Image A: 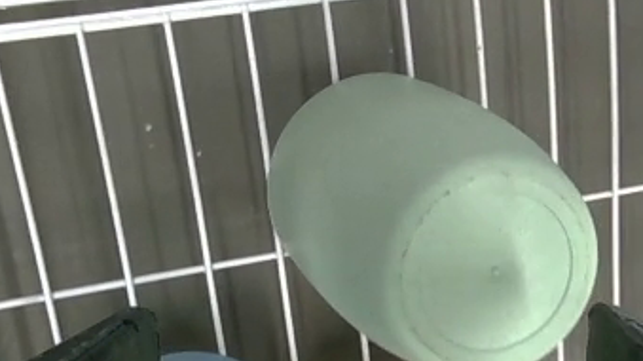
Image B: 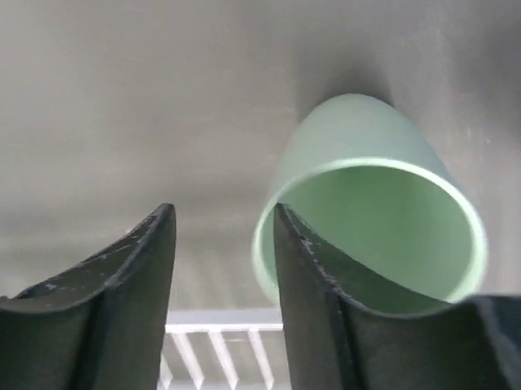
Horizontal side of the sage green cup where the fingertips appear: left
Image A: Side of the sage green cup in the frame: right.
